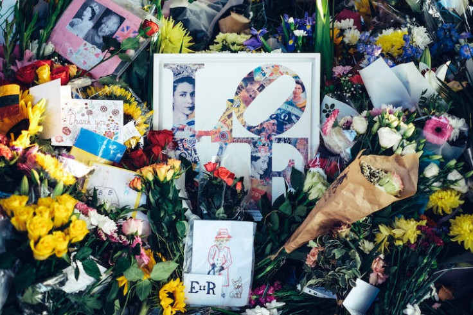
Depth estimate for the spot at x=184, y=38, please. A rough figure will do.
The depth is 181 cm.

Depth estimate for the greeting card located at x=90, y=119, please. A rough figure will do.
The depth is 167 cm.

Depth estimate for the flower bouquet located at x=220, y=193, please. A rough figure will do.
The depth is 159 cm.

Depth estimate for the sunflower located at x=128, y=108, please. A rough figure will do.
The depth is 169 cm.

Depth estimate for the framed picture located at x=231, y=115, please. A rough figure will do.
The depth is 174 cm.

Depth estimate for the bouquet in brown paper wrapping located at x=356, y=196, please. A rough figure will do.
The depth is 145 cm.

